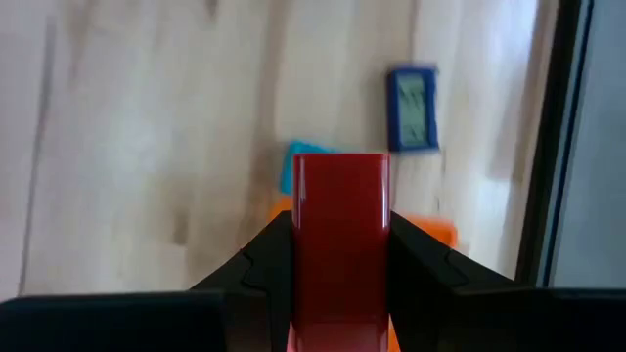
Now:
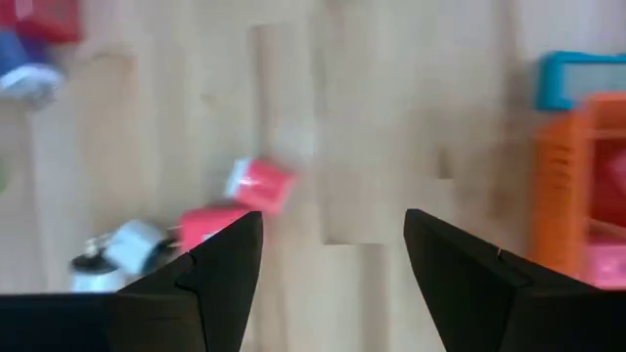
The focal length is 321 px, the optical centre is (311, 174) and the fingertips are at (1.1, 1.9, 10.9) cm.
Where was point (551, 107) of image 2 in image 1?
[286, 192]
